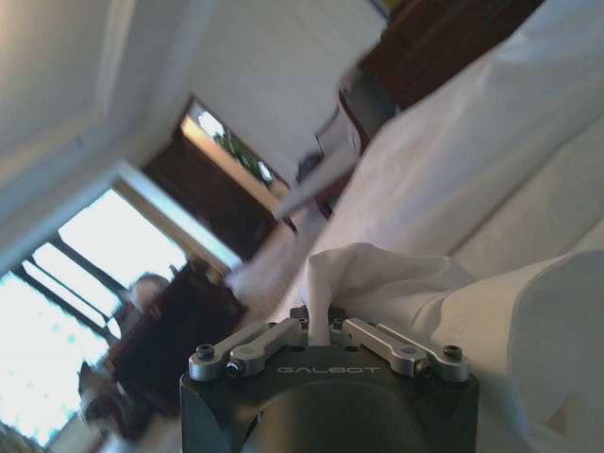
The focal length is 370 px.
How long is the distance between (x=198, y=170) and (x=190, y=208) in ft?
1.839

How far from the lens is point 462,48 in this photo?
2.459 meters

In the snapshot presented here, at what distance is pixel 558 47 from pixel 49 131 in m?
4.083

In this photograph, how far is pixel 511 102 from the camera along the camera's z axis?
1.261 feet

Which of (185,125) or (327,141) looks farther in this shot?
(185,125)

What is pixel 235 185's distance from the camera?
5.242 metres

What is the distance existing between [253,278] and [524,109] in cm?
401.5

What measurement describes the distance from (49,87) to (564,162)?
3613mm

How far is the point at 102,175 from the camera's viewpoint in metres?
4.337

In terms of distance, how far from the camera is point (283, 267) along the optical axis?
362.8 centimetres

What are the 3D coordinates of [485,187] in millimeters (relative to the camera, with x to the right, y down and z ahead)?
(187, -41, 368)

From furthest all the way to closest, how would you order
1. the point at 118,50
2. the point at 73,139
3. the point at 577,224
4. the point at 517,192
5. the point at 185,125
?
the point at 185,125 > the point at 73,139 > the point at 118,50 > the point at 517,192 > the point at 577,224

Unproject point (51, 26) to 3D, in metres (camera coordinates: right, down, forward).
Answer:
(-1.659, -1.359, 2.486)

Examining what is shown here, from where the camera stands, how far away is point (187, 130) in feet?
16.777

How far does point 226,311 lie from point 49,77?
2421 millimetres

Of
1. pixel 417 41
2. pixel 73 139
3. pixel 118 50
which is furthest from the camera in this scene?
pixel 73 139

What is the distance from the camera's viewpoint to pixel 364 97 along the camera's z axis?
116.00 inches

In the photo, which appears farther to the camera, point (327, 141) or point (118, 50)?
point (327, 141)

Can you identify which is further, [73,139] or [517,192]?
[73,139]

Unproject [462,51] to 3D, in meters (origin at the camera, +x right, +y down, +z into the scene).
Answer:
(1.108, -1.188, 2.471)

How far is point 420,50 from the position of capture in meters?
2.586

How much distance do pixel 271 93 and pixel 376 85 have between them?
1.298 metres

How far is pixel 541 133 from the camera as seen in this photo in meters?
0.357
